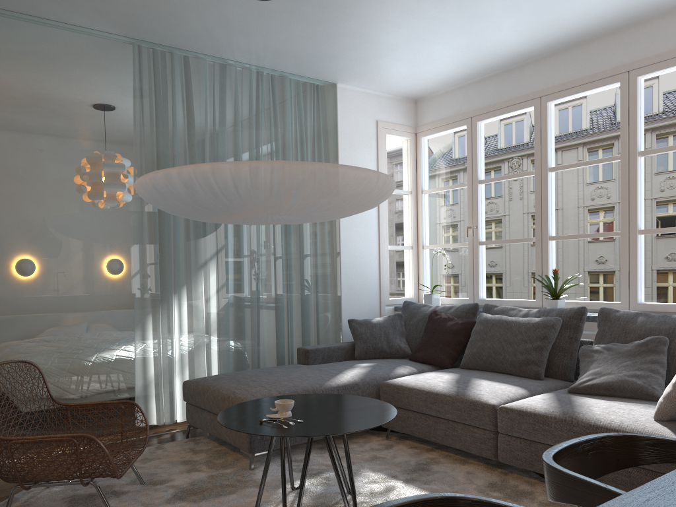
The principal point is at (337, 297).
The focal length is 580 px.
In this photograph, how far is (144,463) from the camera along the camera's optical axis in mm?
3509

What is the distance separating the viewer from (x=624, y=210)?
13.3 ft

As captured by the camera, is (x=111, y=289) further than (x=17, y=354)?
Yes

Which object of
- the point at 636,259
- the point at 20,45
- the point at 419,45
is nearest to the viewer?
the point at 20,45

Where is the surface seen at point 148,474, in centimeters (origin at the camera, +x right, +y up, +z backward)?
(-107, -101, -331)

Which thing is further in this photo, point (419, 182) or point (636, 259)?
point (419, 182)

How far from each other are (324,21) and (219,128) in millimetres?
1139

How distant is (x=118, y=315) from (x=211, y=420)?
3.29 feet

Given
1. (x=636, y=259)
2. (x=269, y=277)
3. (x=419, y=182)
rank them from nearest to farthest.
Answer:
(x=636, y=259) < (x=269, y=277) < (x=419, y=182)

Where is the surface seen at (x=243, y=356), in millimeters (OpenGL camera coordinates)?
(-745, -462, -4593)

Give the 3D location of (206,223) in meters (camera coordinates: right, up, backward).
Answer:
(-0.99, 0.56, -4.39)

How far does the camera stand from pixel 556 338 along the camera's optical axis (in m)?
3.77

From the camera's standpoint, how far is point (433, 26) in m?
3.96

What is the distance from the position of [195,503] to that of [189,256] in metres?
2.00

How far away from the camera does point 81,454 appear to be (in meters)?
2.57

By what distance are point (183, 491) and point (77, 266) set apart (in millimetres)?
1725

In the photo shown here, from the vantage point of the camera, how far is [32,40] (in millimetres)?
3668

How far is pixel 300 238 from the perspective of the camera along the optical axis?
4.90 m

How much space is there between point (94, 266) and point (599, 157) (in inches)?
2468

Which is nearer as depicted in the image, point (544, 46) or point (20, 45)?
point (20, 45)

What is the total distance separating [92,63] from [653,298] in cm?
5988

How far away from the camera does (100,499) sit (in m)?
2.96

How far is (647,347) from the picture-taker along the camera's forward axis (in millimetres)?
3196
